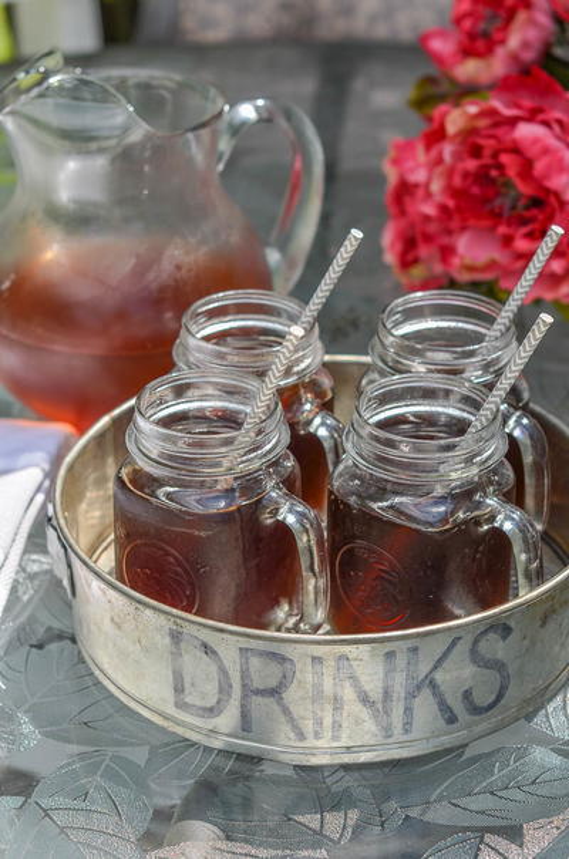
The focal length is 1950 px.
Measured across, the iced tea in jar @ (423, 511) comes to 90 millimeters.
The photo places the dark brown drink @ (204, 551) at a depth of 852 millimeters.
